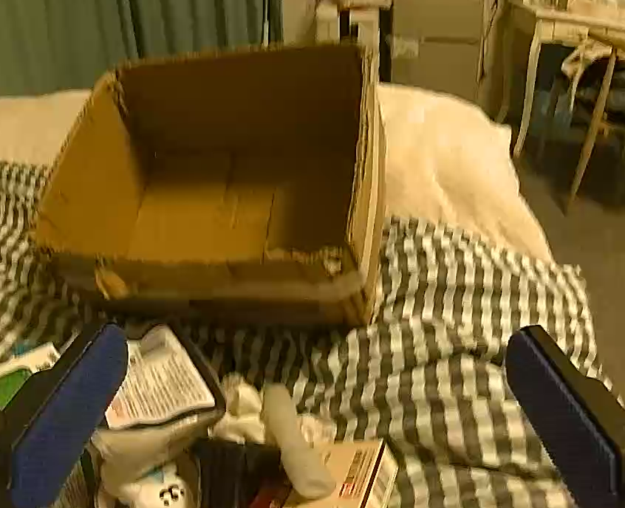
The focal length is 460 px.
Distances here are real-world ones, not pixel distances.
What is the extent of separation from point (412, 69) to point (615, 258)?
3.555 feet

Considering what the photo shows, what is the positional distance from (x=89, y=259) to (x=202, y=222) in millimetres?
166

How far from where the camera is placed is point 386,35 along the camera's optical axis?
1.679 metres

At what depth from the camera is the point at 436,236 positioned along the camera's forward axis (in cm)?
41.2

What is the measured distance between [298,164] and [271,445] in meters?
0.290

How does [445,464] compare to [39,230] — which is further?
[39,230]

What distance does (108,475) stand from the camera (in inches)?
9.11

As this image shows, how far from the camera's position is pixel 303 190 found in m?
0.447

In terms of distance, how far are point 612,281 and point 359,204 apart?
134.8 centimetres

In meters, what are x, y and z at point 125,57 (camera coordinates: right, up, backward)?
(-0.994, 0.999, -2.091)

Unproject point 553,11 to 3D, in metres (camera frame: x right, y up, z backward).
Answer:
(0.986, 0.950, -1.468)

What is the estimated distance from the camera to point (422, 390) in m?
0.287

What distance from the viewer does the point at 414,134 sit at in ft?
1.681

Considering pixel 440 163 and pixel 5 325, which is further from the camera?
pixel 440 163

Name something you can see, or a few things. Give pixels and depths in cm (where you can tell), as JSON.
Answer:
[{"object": "dressing table", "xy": [589, 22]}, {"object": "grey cabinet", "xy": [433, 26], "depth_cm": 159.7}]

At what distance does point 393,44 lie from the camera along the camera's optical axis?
5.444 feet

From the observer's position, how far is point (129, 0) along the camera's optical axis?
1939 mm

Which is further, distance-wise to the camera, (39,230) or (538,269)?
(538,269)
